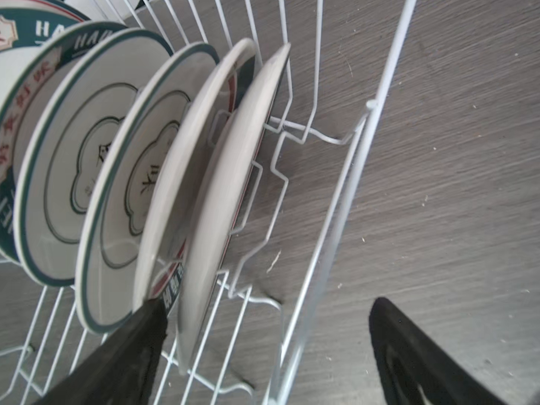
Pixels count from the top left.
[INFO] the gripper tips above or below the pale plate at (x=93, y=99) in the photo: below
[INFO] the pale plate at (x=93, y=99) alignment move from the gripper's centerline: 0.084 metres to the left, then 0.063 metres up
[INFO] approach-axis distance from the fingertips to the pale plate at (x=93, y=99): 0.063 metres
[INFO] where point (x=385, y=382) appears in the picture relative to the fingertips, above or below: below
